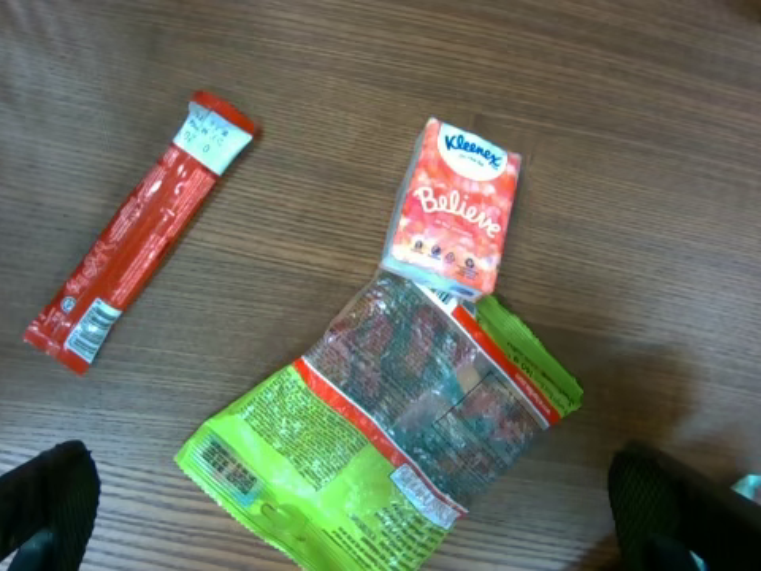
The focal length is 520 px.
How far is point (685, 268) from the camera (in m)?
0.295
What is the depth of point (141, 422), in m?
0.268
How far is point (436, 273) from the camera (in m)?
0.231
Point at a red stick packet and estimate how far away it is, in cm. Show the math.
Location: (72, 325)
Endpoints: (52, 356), (231, 105)
Span in the image = √((231 − 52)² + (356 − 105)²) = 308 px
Actual span ≈ 15.3 cm
Depth = focal length × actual span ÷ span in the image = 520 × 15.3 ÷ 308 = 25.8 cm
